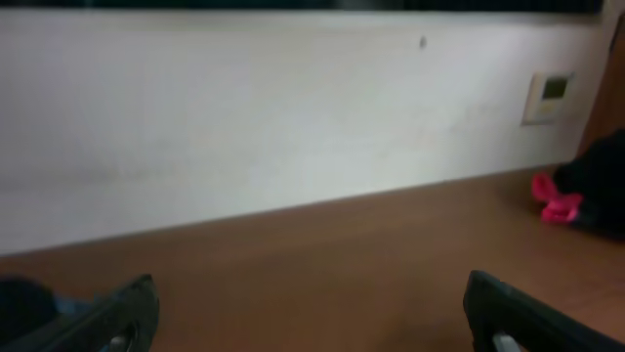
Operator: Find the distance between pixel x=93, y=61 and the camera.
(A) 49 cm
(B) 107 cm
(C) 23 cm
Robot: (A) 49 cm
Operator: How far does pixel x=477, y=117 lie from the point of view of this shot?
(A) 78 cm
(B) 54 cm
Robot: (A) 78 cm
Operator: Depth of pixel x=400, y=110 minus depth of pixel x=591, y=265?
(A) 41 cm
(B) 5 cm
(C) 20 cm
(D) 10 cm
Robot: (C) 20 cm
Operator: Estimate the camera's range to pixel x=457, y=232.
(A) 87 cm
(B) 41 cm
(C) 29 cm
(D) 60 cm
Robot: (D) 60 cm
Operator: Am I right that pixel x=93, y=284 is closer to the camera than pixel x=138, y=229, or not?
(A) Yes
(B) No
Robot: (A) Yes
